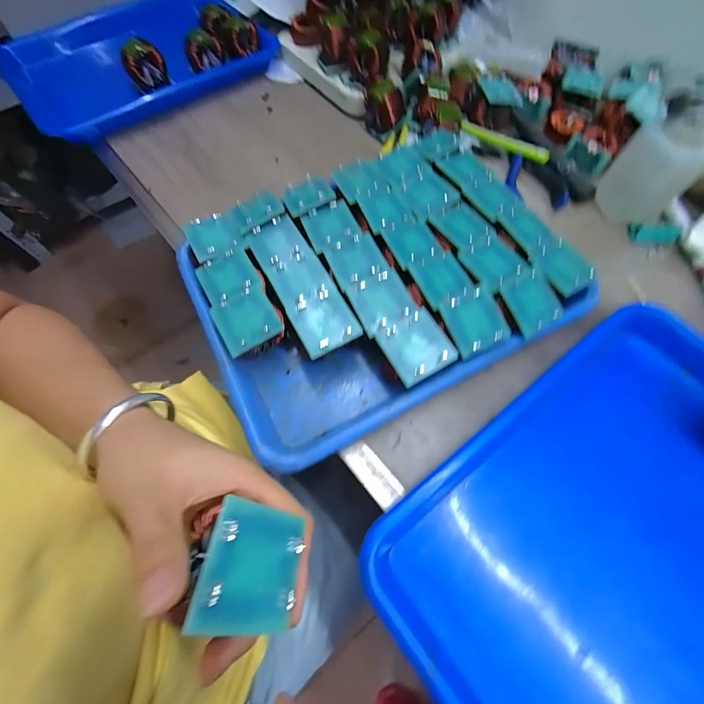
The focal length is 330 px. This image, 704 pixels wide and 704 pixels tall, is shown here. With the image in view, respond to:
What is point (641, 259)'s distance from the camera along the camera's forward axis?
359 millimetres

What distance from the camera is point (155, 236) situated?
1.288 metres

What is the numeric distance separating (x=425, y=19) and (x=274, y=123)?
234 millimetres

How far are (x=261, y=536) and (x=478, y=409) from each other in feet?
0.692

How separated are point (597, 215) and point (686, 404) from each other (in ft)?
0.735

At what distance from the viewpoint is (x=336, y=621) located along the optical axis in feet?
1.024

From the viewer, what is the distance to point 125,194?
1227mm

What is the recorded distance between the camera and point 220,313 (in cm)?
26.4

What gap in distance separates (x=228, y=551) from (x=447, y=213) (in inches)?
12.23

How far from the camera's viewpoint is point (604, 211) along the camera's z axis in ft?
1.210

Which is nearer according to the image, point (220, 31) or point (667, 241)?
point (667, 241)

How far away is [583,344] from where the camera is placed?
10.79 inches

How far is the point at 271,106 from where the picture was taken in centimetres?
46.8

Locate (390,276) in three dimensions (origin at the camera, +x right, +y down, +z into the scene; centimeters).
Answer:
(3.2, -6.2, 27.5)

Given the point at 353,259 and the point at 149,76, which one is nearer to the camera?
the point at 353,259

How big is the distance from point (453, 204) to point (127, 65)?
466 millimetres

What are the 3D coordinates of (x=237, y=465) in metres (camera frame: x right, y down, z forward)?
(-0.059, 0.059, 0.172)

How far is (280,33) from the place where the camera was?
0.483 m

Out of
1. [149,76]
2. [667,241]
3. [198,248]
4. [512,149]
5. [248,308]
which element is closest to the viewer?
[248,308]

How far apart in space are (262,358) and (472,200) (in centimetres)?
24.8

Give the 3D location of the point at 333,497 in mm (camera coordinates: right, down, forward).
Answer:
(-22, 176, 401)

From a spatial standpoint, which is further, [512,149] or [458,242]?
[512,149]

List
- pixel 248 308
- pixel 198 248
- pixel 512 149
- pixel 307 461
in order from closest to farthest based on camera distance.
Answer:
pixel 307 461, pixel 248 308, pixel 198 248, pixel 512 149
